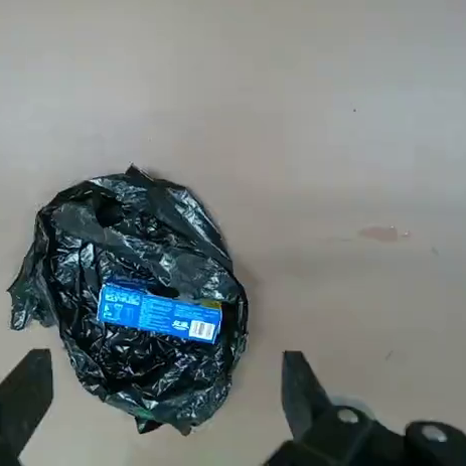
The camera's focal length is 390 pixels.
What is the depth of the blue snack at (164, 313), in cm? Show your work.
Real size: about 17.7 cm
Edges: (99, 302), (220, 324)
Apparent size = sqrt((220 - 99)^2 + (324 - 302)^2) = 123 px
Distance = focal length * real size / apparent size = 390 * 17.7 / 123 = 56.1 cm
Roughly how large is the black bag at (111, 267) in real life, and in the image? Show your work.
Real size: about 37.3 cm
Edges: (40, 209), (234, 369)
Apparent size = sqrt((234 - 40)^2 + (369 - 209)^2) = 251 px
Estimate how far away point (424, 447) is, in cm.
8.6
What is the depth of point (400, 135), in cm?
57.6
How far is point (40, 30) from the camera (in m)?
0.55
